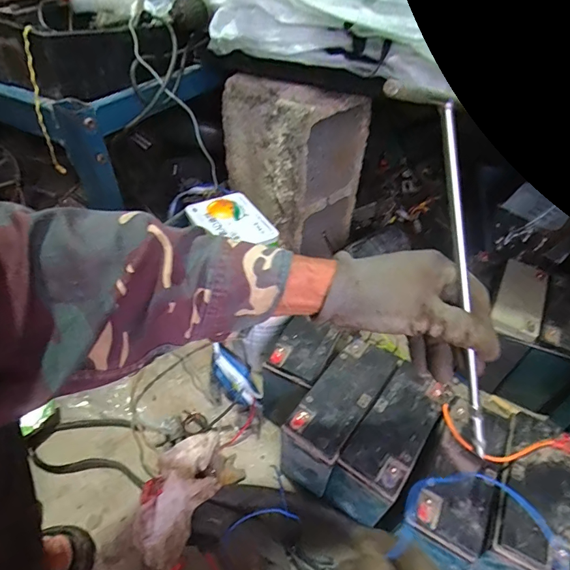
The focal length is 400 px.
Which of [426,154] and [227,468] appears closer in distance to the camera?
[227,468]

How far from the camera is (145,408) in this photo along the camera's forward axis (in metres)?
0.657

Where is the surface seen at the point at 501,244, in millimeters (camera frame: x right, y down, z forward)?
(470, -86, 852)

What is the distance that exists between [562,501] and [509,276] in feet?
1.209

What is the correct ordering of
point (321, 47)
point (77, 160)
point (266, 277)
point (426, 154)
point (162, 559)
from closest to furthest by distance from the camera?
point (266, 277) → point (162, 559) → point (321, 47) → point (77, 160) → point (426, 154)

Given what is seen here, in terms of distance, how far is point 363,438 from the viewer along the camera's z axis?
0.460 m

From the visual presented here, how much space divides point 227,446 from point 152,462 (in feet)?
0.372

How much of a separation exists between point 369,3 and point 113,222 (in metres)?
0.386

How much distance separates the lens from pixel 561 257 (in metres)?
0.765

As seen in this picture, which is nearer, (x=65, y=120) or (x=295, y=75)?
(x=65, y=120)

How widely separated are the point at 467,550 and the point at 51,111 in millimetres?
712

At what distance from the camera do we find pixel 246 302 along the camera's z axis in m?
0.310

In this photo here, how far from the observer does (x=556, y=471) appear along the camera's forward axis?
439 millimetres

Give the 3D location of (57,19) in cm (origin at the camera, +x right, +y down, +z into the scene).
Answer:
(-34.8, -40.5, 63.6)

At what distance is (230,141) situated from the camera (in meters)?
0.724

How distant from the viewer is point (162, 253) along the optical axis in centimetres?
28.4

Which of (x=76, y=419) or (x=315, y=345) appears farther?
(x=76, y=419)

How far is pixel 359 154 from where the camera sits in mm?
734

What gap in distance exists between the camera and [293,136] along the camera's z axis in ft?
1.996

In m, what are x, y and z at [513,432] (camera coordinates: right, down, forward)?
(0.286, 0.185, 0.480)

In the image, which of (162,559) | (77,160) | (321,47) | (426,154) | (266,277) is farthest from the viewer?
(426,154)

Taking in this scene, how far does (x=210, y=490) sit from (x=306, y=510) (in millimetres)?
137

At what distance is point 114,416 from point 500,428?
1.861 feet
